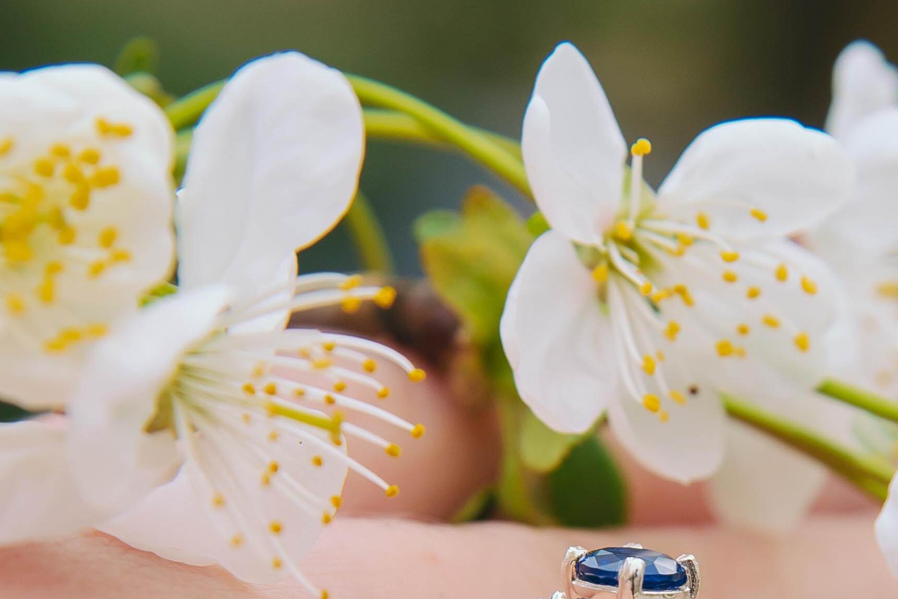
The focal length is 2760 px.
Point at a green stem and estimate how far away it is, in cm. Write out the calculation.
Position in the image: (396, 128)
Edges: (183, 96), (518, 146)
Apparent span = √((518 − 183)² + (146 − 96)²) = 339 px
Real span ≈ 2.0 cm
Distance = focal length × real span / apparent span = 2760 × 2.0 / 339 = 16.3 cm
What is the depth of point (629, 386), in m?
0.16
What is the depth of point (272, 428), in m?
0.14
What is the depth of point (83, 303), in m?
0.13
